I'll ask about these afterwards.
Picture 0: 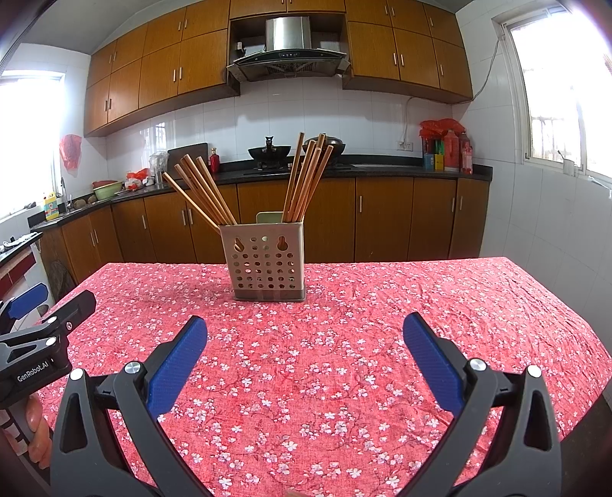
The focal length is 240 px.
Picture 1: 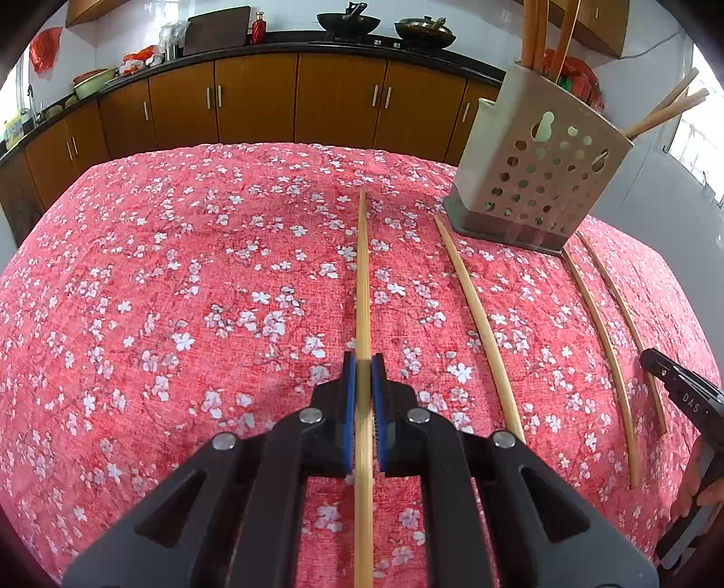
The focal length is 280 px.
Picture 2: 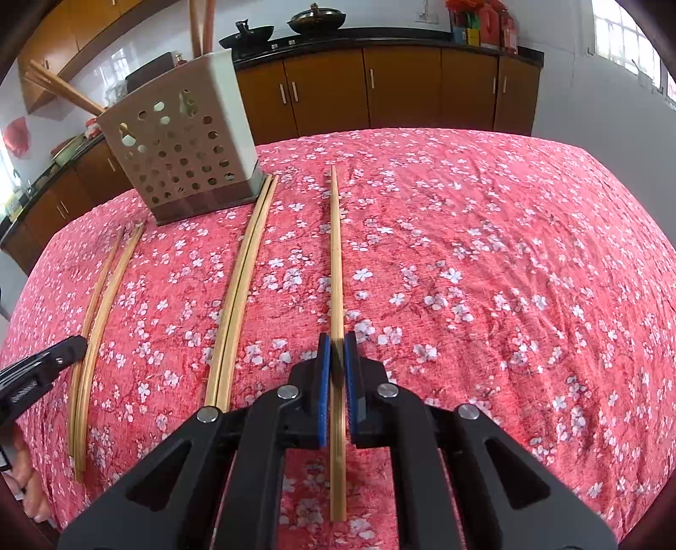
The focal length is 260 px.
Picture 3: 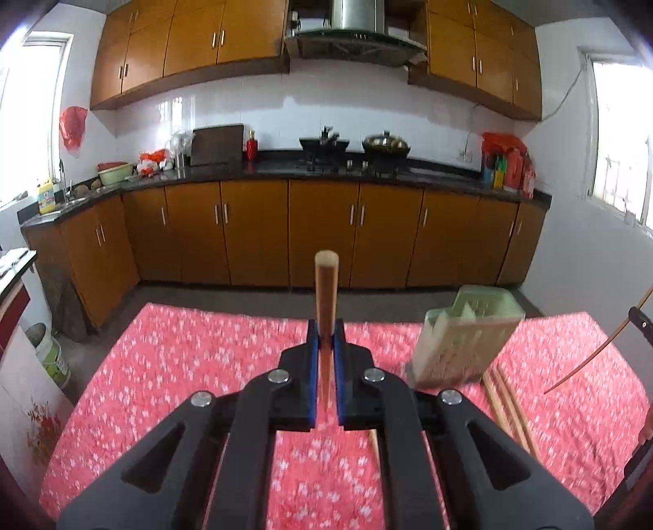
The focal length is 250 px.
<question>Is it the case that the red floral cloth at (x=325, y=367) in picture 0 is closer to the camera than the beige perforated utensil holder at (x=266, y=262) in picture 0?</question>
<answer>yes</answer>
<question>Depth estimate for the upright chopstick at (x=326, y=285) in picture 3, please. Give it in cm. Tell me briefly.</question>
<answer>Approximately 9.2 centimetres.</answer>
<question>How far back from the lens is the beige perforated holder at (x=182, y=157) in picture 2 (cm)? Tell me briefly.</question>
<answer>Estimated at 17.9 centimetres.</answer>
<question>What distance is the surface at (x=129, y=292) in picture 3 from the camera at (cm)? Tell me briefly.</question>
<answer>That's 139.2 centimetres.</answer>
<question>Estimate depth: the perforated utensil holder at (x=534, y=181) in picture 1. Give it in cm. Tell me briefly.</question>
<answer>Depth: 16.7 centimetres.</answer>
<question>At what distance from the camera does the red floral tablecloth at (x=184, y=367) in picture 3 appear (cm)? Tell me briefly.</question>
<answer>Its depth is about 31.8 centimetres.</answer>
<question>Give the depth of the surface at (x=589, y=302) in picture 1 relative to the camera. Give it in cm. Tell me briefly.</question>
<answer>18.5 centimetres or so.</answer>
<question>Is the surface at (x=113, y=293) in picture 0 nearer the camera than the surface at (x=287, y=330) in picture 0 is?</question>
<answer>no</answer>
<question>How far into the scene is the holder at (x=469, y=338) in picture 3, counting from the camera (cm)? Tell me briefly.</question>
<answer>Somewhere near 26.0 centimetres.</answer>
